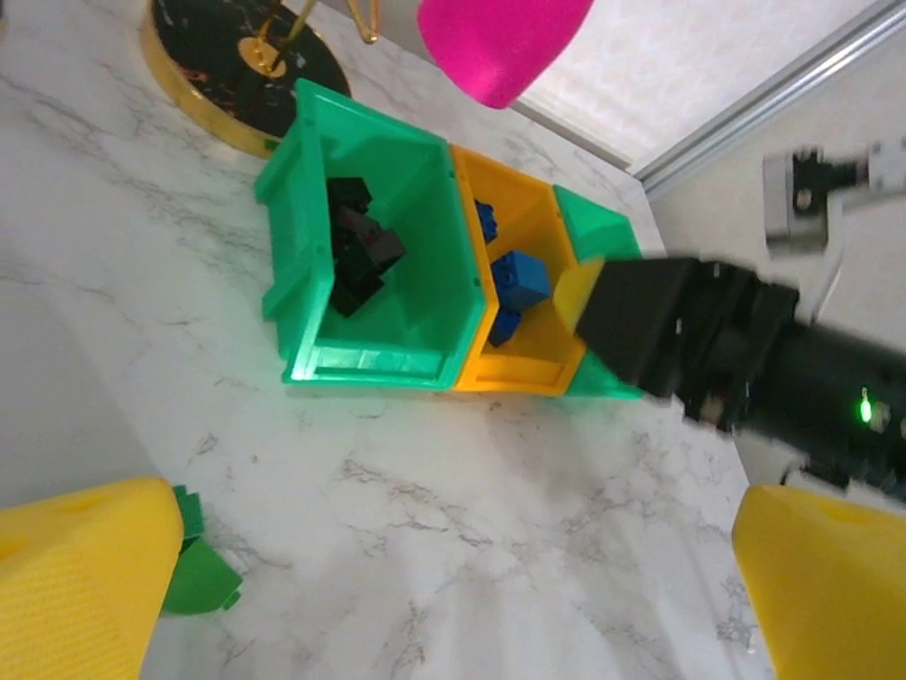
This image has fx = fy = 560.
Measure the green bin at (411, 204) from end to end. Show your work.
Real size ≈ 18.3 cm
Opposite edges: (361, 106), (378, 386)
Apparent size = √((378 − 361)² + (386 − 106)²) = 281 px
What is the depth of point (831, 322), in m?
0.677
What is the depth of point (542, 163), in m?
0.671
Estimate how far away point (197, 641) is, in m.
0.255
